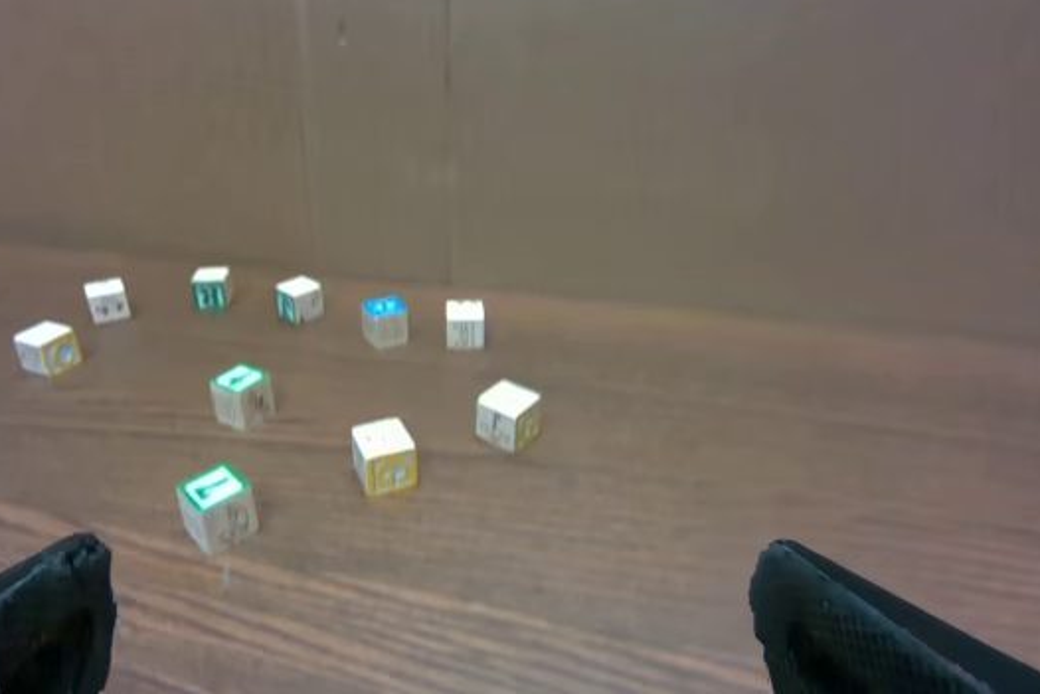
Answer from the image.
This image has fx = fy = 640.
- Ignore everything else; how wide is the teal-lettered cube seen at (212, 495)? Round it.
- 4cm.
- What is the distance between the camera and the teal-lettered cube seen at (212, 495)? Round it.
- 33cm.
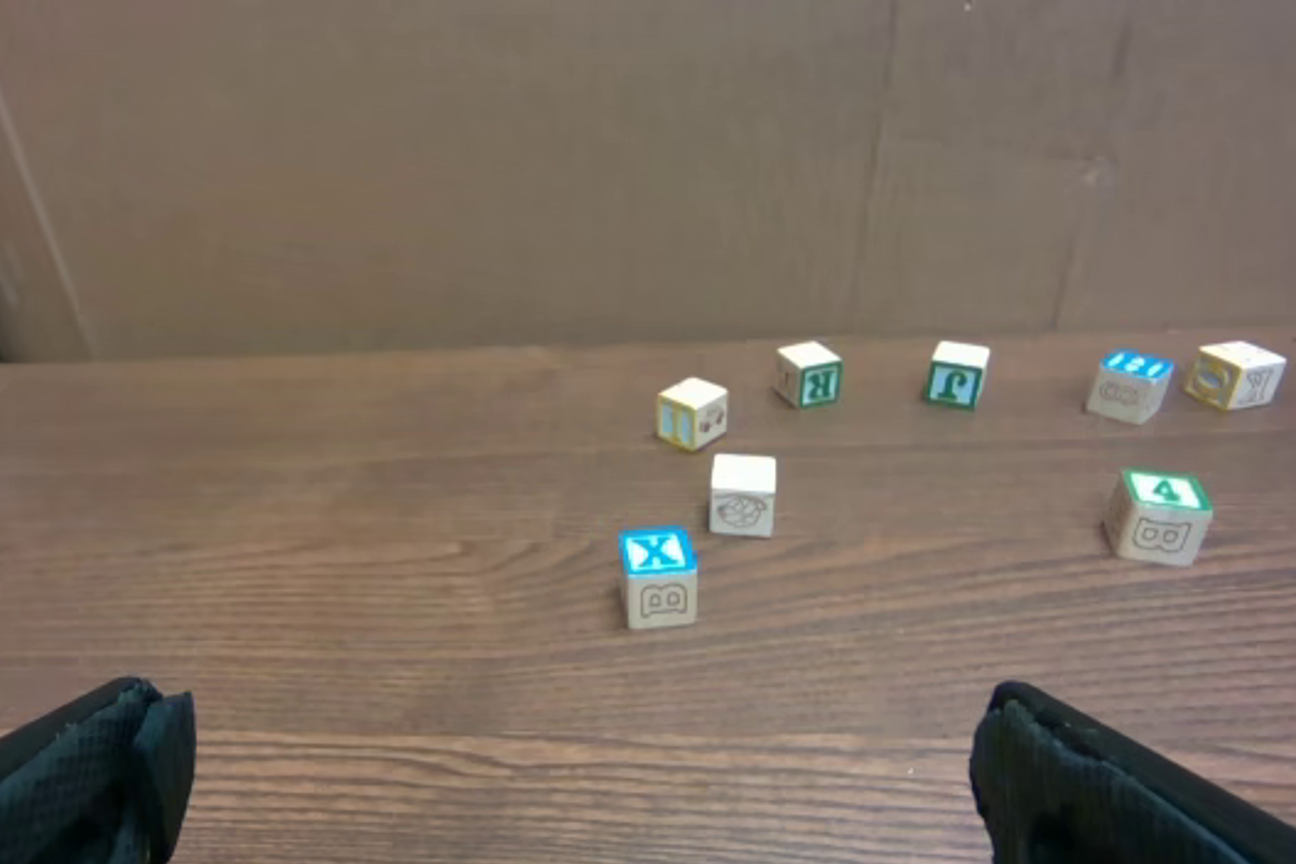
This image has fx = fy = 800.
- Ignore everything else; how wide is the web cube seen at (656, 548)? Round it.
- 3cm.
- What is the distance between the camera and the wooden cube seen at (1157, 511)? Round it.
- 35cm.
